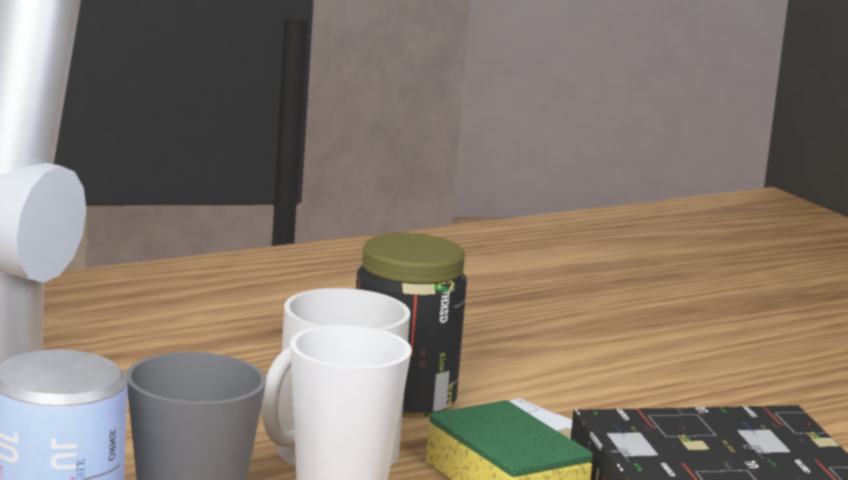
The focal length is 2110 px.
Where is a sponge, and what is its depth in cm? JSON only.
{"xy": [502, 446], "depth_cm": 128.6}
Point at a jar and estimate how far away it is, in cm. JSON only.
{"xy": [430, 306], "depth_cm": 138.0}
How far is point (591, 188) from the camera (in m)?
4.674
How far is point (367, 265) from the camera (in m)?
1.391
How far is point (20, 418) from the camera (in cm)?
111.7
